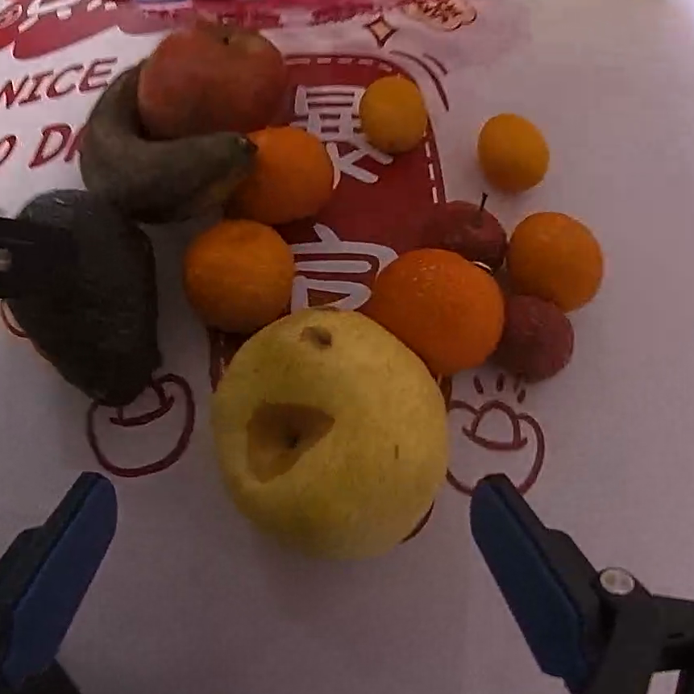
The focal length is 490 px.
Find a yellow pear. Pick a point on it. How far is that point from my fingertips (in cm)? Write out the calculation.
Where the fingertips would meet: pixel (297, 477), depth ≈ 12.9 cm
Yellow pear: pixel (330, 429), depth ≈ 11.9 cm
Forward = object depth - fingertip depth = 11.9 - 12.9 = -1.0 cm
Right of the fingertips ≈ 0.8 cm
Down from the fingertips ≈ -1.5 cm
Total distance = sqrt(forward^2 + right^2 + down^2) = sqrt((-1.0)^2 + 0.8^2 + (-1.5)^2) = 2.0 cm
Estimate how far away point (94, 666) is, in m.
0.149
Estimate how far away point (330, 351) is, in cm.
12.4
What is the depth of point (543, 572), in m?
0.076
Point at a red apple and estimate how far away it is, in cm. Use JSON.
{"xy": [209, 76], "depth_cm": 17.1}
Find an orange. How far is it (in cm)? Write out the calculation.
Pixel: (433, 298)
Opposite edges: (391, 262), (493, 351)
Apparent size = sqrt((493 - 391)^2 + (351 - 262)^2) = 135 px
Actual size ≈ 4.4 cm
Depth = focal length * actual size / apparent size = 490 * 4.4 / 135 = 16.0 cm
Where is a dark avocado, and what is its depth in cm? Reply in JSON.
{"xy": [92, 323], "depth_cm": 15.3}
